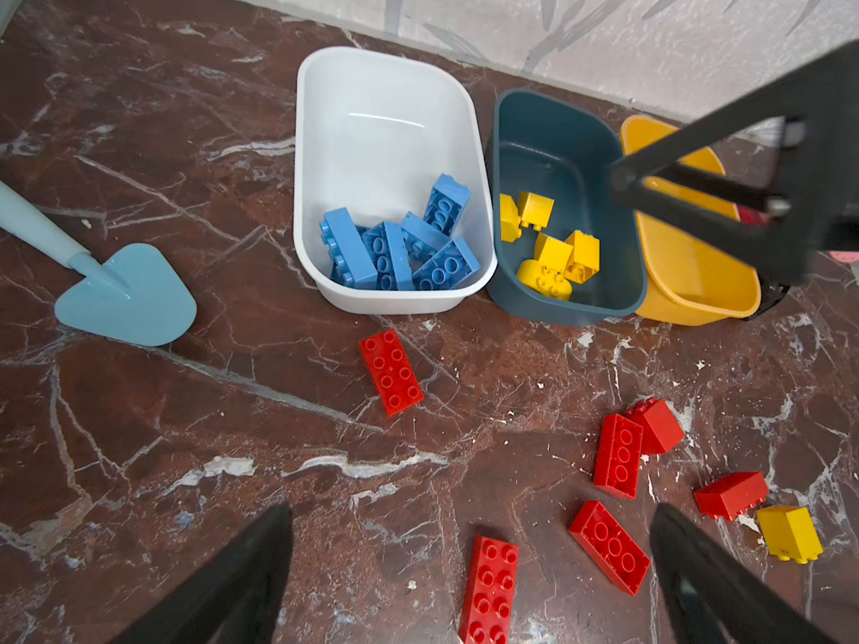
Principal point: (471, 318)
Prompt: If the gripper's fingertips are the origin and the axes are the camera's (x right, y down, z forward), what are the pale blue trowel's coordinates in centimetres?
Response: (-25.4, -6.3, 17.6)

